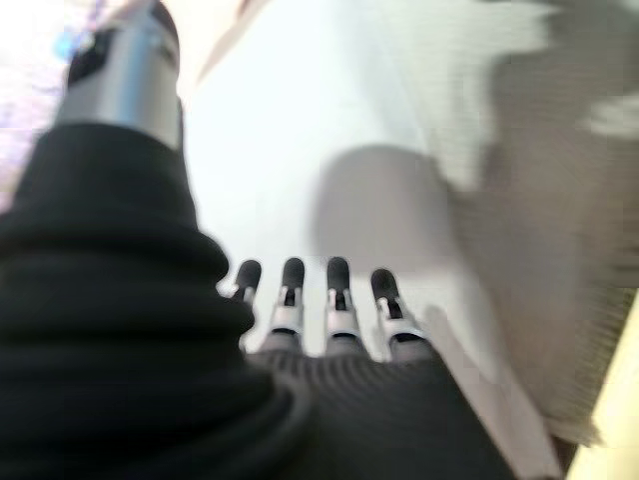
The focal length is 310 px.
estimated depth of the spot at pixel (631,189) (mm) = 323
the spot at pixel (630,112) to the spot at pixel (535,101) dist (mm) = 86
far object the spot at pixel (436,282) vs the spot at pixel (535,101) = spot at pixel (535,101)
